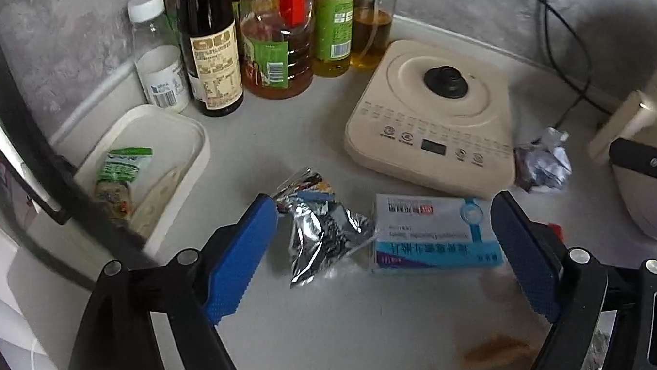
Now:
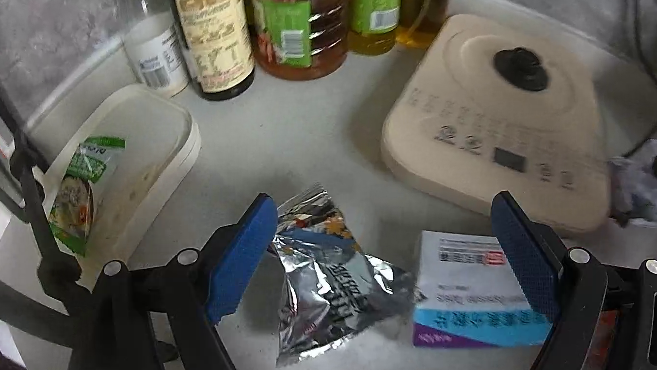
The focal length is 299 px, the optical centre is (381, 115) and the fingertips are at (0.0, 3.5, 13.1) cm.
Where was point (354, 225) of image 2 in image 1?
[334, 187]
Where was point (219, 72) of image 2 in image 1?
[221, 94]
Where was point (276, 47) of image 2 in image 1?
[262, 74]
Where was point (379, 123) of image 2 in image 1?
[341, 127]
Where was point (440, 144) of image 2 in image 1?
[383, 139]
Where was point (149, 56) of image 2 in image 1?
[161, 82]
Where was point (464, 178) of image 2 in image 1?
[401, 160]
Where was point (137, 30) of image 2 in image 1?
[148, 60]
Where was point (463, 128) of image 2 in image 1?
[400, 127]
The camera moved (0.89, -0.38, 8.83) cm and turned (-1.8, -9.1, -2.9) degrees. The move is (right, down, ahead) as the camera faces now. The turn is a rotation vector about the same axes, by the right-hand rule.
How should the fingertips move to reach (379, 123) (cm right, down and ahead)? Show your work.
Match in image 1: (341, 127)
Lens distortion: small
Corrected for the turn = (341, 127) rotated by (1.8, 9.1, 2.9) degrees = (388, 117)
Parallax in x = 388 - 379 = 9 px, too small to triangulate
Estimated depth: about 22.8 cm
Right of the camera = (x - centre x) * depth / focal length = (379 - 381) * 22.8 / 299 = -0.2 cm
Down from the camera = (y - centre y) * depth / focal length = (123 - 115) * 22.8 / 299 = 0.6 cm
From the fingertips = (right, down, depth) - fingertips = (-0.2, 0.6, 22.8) - (0.0, 3.5, 13.1) = (-0.2, -2.9, 9.7) cm
Between the fingers? no
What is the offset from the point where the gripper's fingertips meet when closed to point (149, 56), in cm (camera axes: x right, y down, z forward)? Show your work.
Match in image 1: (161, 82)
Lens distortion: too large to triangulate
Estimated depth: about 18.7 cm
Right of the camera: about -19.1 cm
Down from the camera: about -4.9 cm
From the fingertips = (right, down, depth) - fingertips = (-19.1, -4.9, 18.7) - (0.0, 3.5, 13.1) = (-19.1, -8.4, 5.6) cm
Between the fingers? no
